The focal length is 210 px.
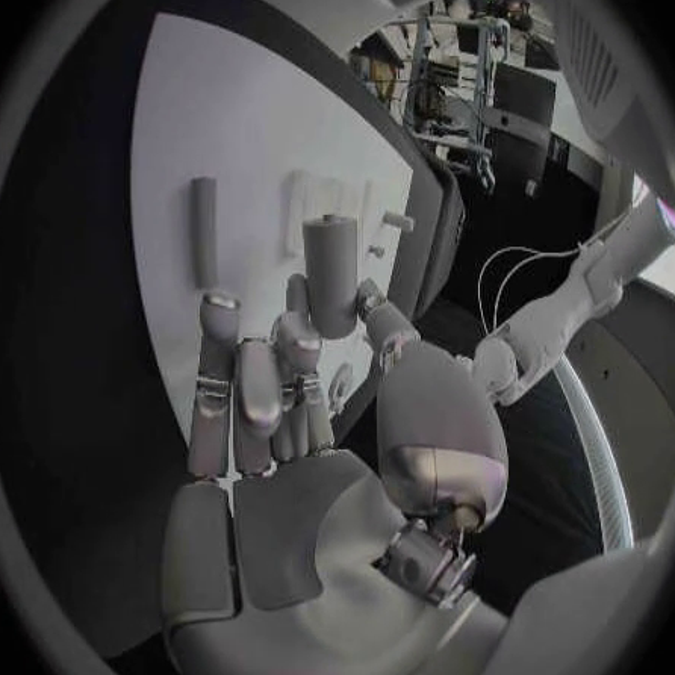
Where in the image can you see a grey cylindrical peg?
(329,276)

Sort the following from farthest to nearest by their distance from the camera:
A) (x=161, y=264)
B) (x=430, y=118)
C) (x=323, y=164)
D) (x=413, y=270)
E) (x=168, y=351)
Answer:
(x=430, y=118)
(x=413, y=270)
(x=323, y=164)
(x=168, y=351)
(x=161, y=264)

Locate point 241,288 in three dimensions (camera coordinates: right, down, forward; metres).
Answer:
(-0.072, -0.029, 0.141)

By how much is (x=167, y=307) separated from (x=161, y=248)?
30 mm

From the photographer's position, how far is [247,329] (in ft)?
0.52

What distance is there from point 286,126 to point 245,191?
51mm

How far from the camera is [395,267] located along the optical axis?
398mm

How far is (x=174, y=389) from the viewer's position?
0.12 meters

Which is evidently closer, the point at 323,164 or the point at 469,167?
the point at 323,164

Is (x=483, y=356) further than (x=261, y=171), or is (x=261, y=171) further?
(x=483, y=356)

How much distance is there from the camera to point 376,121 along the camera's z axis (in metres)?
0.19

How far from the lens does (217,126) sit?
0.08 meters

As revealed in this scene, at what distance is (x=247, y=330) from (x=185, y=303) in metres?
0.06

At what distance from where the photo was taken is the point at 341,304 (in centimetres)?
12.1

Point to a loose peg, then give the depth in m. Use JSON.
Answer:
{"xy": [206, 230], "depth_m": 0.090}

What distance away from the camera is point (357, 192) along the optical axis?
20.6cm

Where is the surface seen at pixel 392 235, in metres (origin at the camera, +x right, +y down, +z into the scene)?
(0.092, -0.136, 0.317)

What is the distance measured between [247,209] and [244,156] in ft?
0.10

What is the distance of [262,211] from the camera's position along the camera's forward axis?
5.13 inches
